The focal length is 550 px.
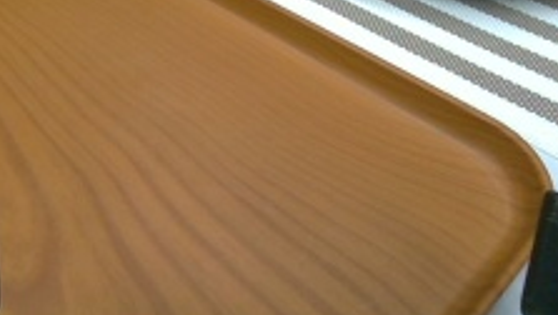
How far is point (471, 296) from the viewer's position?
0.541ft

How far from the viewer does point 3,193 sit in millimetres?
182

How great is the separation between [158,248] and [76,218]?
32mm

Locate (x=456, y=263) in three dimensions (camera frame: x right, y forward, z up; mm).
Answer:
(53, 172, -32)

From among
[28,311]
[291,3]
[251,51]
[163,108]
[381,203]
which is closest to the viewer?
[28,311]

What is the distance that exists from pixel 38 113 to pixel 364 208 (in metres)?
0.130

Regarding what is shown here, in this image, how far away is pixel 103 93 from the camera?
0.215 meters

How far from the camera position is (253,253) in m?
0.171

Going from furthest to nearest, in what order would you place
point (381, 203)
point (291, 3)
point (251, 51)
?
point (291, 3) > point (251, 51) > point (381, 203)

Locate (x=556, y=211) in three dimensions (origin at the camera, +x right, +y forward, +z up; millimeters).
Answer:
(41, 87, -8)

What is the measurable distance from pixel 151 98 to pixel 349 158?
0.265 ft

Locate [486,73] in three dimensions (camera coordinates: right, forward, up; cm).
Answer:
(8.3, 23.4, 3.4)

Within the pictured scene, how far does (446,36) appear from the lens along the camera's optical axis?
9.82 inches

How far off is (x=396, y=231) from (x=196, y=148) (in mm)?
75

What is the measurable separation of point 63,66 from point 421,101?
14.6 centimetres

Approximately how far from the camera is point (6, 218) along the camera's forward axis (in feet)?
0.576

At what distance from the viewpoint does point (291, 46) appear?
0.233 meters

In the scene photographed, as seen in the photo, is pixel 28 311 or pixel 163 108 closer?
pixel 28 311

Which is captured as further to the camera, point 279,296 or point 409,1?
point 409,1

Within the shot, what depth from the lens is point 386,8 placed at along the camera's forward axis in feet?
0.856

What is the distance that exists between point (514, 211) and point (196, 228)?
0.102 meters

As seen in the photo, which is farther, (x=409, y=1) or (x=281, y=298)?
(x=409, y=1)

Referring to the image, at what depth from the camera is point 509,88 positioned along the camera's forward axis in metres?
0.229
